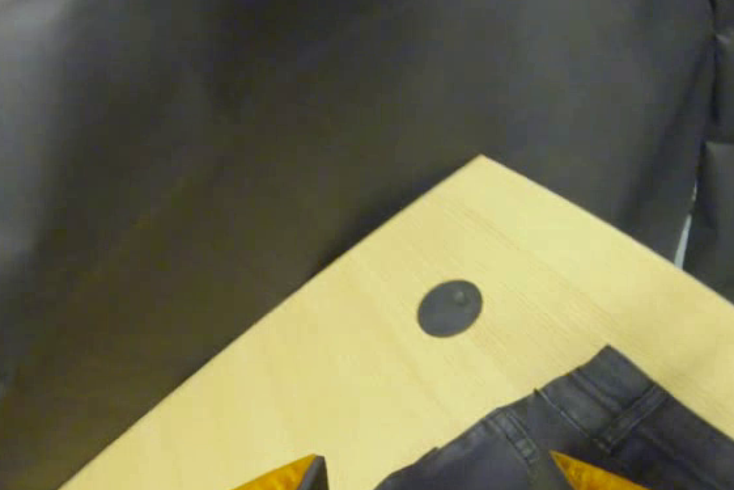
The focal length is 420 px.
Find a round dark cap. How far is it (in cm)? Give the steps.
Location: (449, 308)
Opposite edges: (418, 309), (482, 309)
Size in the image = 482 - 418 = 64 px
Real size ≈ 5.4 cm
Depth = focal length * real size / size in the image = 420 * 5.4 / 64 = 35.4 cm
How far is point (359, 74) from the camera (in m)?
0.33
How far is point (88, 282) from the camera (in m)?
0.31
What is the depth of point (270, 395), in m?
0.36
